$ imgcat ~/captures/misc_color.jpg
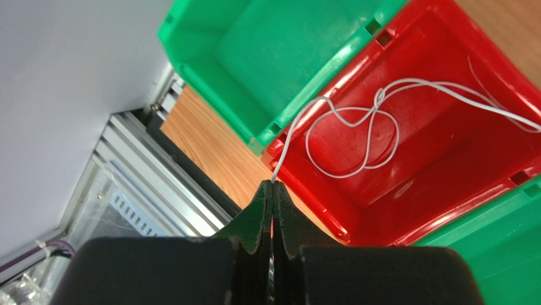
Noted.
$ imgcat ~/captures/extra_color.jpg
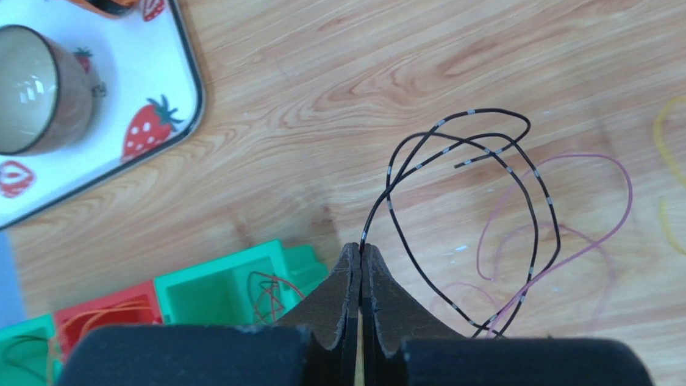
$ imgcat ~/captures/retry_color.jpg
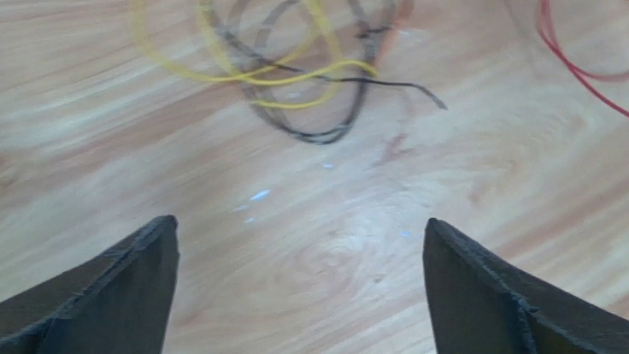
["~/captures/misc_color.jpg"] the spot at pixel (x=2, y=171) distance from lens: 11.2 inches.
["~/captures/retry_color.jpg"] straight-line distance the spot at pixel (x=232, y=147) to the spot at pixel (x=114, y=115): 2.3 inches.
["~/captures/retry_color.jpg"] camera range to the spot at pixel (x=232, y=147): 10.9 inches.
